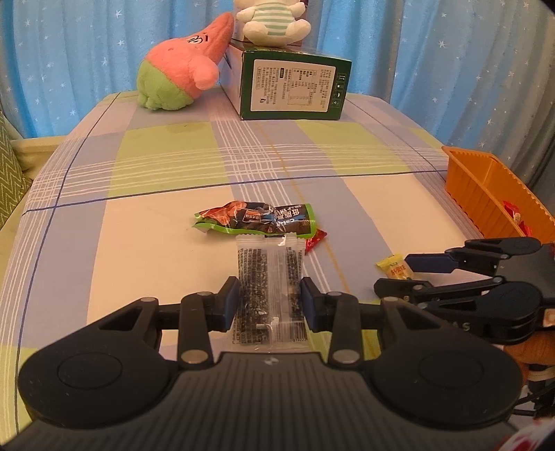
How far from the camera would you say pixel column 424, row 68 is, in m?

Around 0.653 meters

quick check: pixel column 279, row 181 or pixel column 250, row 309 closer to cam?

Pixel column 250, row 309

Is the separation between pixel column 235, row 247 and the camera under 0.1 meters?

No

